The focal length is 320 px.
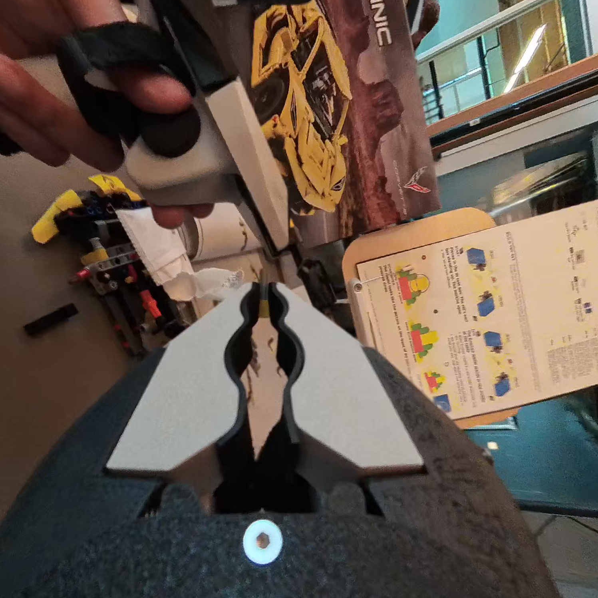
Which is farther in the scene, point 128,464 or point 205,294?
point 205,294

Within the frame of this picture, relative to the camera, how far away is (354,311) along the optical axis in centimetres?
52.3

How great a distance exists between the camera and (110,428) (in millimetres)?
66

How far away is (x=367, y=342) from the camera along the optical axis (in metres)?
0.504

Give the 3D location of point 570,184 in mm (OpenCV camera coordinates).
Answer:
(2681, -1129, 3615)

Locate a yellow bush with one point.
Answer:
[263,304]

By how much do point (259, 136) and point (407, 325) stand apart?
0.443 meters

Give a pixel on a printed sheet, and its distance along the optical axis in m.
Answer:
(507,310), 0.533 m

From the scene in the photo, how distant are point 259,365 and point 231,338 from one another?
1.182 feet

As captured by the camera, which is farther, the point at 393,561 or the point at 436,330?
the point at 436,330

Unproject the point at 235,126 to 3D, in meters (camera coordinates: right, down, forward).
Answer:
(-0.026, -0.067, 0.129)

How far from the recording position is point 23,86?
124 mm

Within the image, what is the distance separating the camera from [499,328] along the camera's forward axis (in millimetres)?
533

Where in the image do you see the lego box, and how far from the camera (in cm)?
(333, 102), 45.2 cm

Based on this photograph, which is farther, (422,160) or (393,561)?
(422,160)

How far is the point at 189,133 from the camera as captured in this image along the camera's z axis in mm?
135

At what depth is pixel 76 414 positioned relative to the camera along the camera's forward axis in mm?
207

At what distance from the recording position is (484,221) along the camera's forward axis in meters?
0.525

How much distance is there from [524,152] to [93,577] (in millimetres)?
4360

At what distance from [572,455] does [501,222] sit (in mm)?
2726
